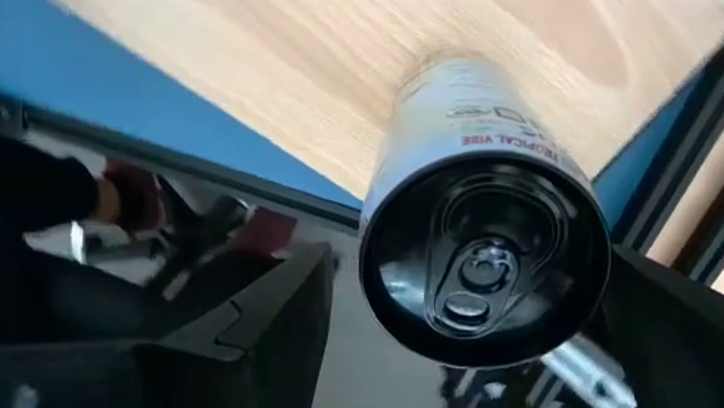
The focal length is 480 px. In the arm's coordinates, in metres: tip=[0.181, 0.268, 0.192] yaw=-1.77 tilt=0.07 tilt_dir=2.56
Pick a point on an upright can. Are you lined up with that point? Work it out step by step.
Upright can: pixel (483, 170)
Where the gripper would land: (474, 263)
Offset right in the picture: about 0.000 m
Offset up in the picture: about 0.025 m
Picture right, in the arm's axes = (cos(yaw), sin(yaw)) = (cos(-1.77), sin(-1.77)) = (-0.198, -0.980)
Picture up, in the arm's axes = (-sin(yaw), cos(yaw)) = (0.980, -0.198)
Move = offset right * picture right + offset up * picture up = 0.000 * (-0.198, -0.980) + 0.025 * (0.980, -0.198) = (0.025, -0.005) m
Goal = tip + move = (0.181, 0.268) + (0.025, -0.005) = (0.206, 0.263) m
Length of the move = sqrt(0.025^2 + (-0.005)^2) = 0.025 m
Lined up (within 0.02 m)? 0.025 >= 0.02, so no
